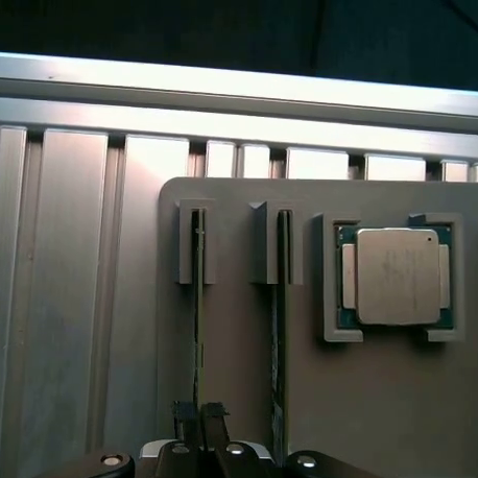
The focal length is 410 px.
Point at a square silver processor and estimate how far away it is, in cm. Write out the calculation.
Location: (397, 258)
Endpoints: (398, 229), (398, 325)
Apparent span = 325 - 229 = 96 px
Actual span ≈ 4.2 cm
Distance from the camera = focal length * actual span / apparent span = 410 * 4.2 / 96 = 17.9 cm
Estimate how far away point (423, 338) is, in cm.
18.7
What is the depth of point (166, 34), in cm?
108.9
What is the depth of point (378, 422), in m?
0.191
